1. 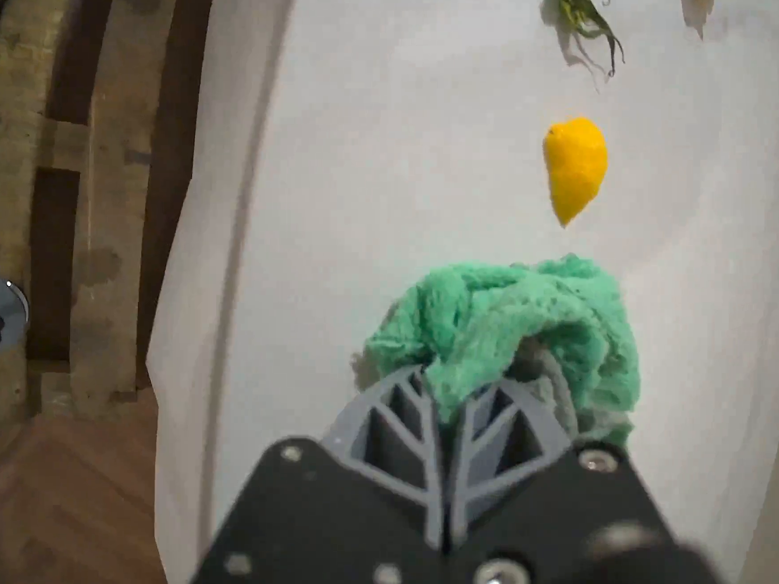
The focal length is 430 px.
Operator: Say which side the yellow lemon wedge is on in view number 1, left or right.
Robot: right
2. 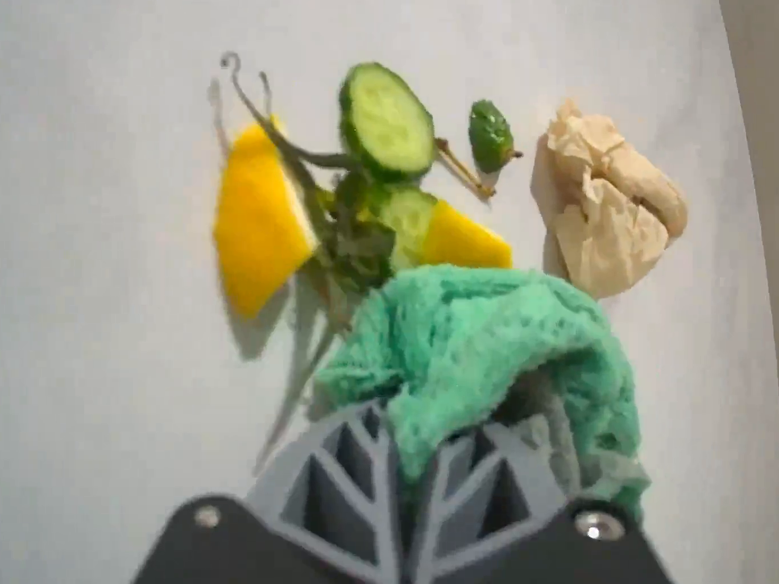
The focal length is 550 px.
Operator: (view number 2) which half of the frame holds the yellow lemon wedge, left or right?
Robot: left
